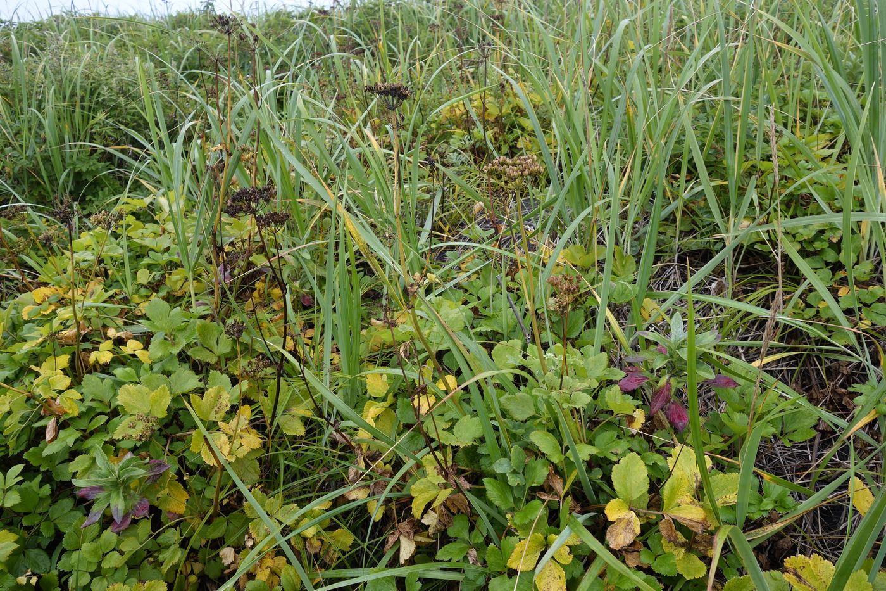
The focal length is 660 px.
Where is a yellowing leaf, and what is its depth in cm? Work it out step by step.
Location: (631, 480)
Edges: (626, 455), (637, 508)
Apparent span = √((637 − 626)² + (508 − 455)²) = 54 px
Actual span ≈ 6.1 cm
Distance = focal length × actual span / apparent span = 660 × 6.1 / 54 = 74.6 cm
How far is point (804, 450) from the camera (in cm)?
90.5
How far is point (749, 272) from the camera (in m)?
1.126
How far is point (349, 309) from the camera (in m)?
0.967
